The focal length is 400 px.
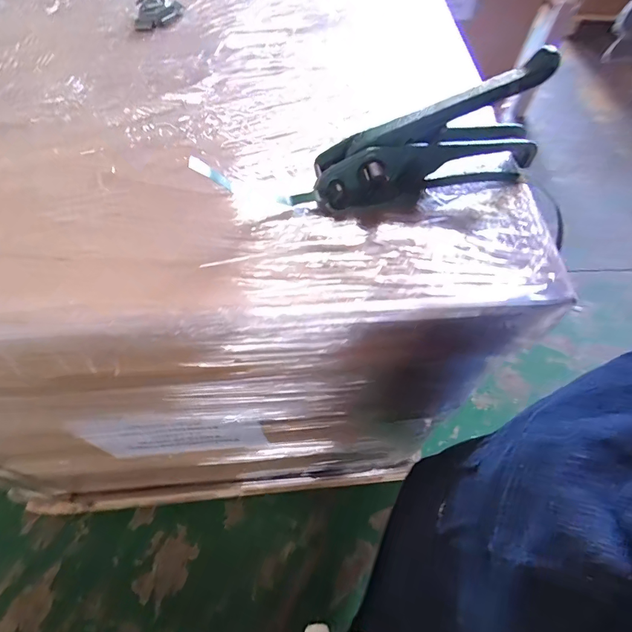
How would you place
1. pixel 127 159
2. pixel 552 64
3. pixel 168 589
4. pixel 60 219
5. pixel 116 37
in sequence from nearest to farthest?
pixel 552 64 < pixel 60 219 < pixel 127 159 < pixel 116 37 < pixel 168 589

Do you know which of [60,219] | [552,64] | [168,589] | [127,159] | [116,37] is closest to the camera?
[552,64]

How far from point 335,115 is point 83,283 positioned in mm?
379

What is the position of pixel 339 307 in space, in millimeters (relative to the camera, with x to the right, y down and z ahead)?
(23, -8, 388)

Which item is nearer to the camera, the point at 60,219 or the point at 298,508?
the point at 60,219

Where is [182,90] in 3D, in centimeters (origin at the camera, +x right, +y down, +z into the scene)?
(-19.2, -32.4, 57.8)

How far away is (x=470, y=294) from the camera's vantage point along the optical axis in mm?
392

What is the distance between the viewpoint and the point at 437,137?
1.448 feet

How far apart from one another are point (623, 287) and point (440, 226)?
153.4 centimetres

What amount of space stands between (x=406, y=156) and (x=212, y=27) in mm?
467

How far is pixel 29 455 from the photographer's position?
709mm

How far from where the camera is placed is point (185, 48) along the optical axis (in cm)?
63.8

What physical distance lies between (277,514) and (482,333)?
1.021 meters

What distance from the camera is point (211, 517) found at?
3.917ft

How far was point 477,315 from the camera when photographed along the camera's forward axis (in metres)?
0.385

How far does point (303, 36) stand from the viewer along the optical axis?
2.070 ft

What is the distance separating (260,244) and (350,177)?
0.412 ft

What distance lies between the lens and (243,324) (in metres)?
0.386

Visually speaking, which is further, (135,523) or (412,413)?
(135,523)

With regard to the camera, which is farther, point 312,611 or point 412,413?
point 312,611

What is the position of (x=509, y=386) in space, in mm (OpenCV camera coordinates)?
(694, 252, 1438)

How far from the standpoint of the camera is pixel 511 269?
0.408 meters

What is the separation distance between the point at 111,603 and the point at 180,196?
1.163 metres
